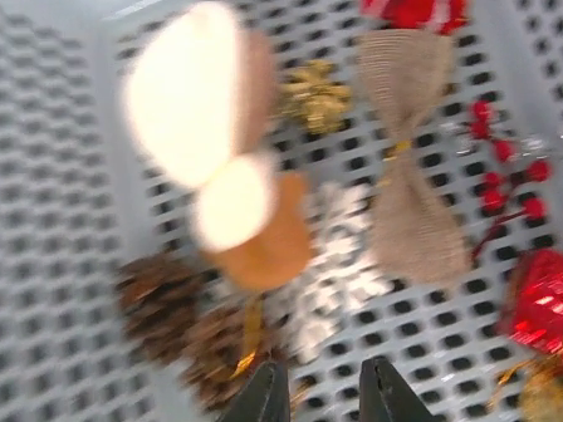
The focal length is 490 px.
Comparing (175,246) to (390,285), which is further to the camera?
(175,246)

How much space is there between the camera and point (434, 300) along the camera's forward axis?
202 mm

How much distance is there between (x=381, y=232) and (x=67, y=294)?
0.422ft

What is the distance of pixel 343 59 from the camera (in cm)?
22.9

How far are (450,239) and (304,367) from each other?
0.082 meters

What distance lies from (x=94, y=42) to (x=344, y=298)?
0.181 meters

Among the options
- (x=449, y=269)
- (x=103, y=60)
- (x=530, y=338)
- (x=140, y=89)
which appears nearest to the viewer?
(x=530, y=338)

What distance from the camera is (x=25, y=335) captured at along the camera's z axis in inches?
7.05

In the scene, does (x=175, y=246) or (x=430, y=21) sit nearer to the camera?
(x=430, y=21)

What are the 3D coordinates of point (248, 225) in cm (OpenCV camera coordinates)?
(-1.3, 0.6, 19.6)

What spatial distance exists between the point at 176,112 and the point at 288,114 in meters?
0.050

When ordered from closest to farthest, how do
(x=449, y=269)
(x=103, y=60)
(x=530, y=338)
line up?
(x=530, y=338) → (x=449, y=269) → (x=103, y=60)

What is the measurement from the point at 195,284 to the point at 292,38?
125mm

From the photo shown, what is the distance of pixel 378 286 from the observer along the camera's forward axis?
0.677 ft

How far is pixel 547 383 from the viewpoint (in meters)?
0.178

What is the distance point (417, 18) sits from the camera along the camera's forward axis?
0.683 ft

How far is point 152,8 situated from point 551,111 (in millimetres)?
198

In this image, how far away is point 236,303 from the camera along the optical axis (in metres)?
0.207

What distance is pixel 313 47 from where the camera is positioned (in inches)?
9.21

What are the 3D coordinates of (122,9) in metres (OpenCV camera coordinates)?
(-0.082, -0.104, 0.258)

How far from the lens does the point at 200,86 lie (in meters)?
0.209

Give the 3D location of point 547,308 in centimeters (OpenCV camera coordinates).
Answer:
(9.2, 3.4, 16.5)

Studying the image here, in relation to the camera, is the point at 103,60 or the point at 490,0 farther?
the point at 103,60
